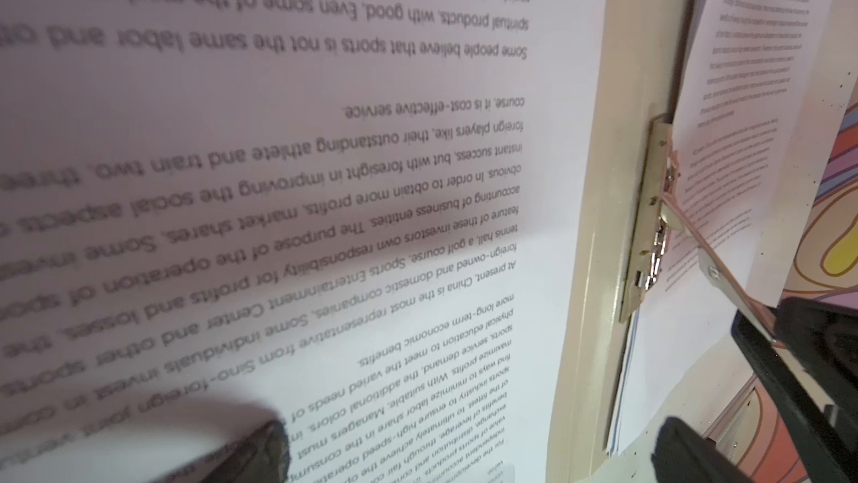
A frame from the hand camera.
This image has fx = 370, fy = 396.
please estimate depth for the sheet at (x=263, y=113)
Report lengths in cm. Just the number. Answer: 7.4
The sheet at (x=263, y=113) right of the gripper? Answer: no
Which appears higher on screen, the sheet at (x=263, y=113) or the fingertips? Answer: the sheet at (x=263, y=113)
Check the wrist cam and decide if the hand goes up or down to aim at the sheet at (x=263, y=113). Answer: up
